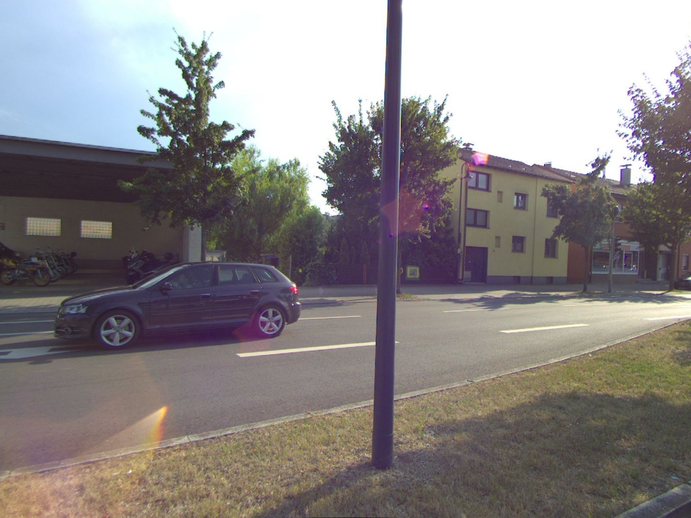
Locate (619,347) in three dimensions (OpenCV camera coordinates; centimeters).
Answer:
(442, 137, 677)

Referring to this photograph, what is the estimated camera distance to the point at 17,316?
393 inches

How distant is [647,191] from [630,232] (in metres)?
26.7

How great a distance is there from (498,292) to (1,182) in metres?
27.2

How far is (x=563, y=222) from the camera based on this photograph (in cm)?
2472

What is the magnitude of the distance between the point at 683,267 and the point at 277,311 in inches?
1463

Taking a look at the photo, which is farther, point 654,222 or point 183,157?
point 654,222

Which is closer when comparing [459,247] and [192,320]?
[192,320]

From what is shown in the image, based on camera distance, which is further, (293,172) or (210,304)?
(293,172)

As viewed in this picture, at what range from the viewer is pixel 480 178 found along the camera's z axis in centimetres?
2654

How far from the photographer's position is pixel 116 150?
53.0 feet

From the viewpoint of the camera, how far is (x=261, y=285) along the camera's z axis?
811 centimetres

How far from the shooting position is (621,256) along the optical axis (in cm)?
3608

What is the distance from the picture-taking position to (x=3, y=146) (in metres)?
14.4

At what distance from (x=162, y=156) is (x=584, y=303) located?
15.5 metres

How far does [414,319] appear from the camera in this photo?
10615mm

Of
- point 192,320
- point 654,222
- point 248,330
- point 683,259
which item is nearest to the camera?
point 192,320

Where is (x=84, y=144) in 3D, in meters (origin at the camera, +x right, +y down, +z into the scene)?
(-9.47, -3.99, 15.60)

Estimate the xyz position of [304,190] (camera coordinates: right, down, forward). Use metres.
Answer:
(-2.92, -4.64, 30.09)

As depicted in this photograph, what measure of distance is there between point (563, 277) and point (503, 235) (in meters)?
10.2

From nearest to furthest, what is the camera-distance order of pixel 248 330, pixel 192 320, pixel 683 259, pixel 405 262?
pixel 192 320
pixel 248 330
pixel 405 262
pixel 683 259

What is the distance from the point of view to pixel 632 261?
117ft

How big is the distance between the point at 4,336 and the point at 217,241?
79.1 feet
